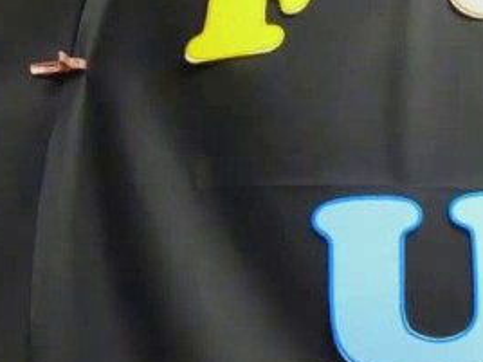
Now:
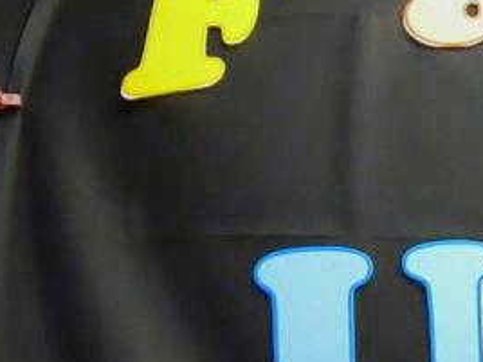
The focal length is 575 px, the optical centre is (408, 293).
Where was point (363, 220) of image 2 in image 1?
[412, 173]
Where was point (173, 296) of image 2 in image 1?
[236, 242]
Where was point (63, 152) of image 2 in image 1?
[128, 110]
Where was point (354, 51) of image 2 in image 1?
[403, 21]
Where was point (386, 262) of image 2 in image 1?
[435, 210]
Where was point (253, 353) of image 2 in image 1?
[310, 293]
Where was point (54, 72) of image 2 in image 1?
[118, 38]
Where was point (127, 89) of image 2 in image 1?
[190, 53]
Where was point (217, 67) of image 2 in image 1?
[276, 34]
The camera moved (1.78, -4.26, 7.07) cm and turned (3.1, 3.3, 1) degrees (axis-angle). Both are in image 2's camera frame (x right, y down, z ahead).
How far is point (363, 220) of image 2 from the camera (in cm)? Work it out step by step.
Match in image 1: (412, 173)
Lens distortion: too large to triangulate
Depth: about 76.8 cm
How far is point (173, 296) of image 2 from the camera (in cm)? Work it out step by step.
Match in image 1: (236, 242)
Lens distortion: too large to triangulate
Depth: about 77.1 cm
